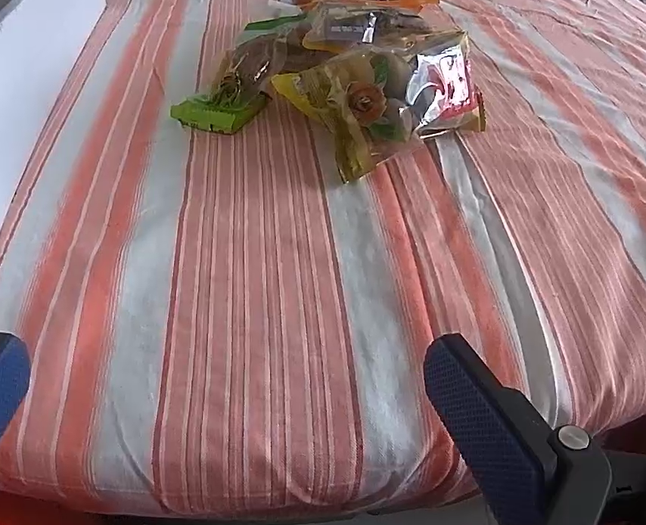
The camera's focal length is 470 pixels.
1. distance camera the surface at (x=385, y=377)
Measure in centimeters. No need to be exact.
~19 centimeters
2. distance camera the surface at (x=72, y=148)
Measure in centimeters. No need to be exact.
~28 centimeters
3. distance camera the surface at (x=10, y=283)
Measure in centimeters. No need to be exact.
~20 centimeters
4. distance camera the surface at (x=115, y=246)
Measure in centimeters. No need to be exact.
~23 centimeters
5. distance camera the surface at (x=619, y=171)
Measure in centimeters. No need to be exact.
~28 centimeters
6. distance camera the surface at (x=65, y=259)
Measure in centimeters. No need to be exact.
~22 centimeters
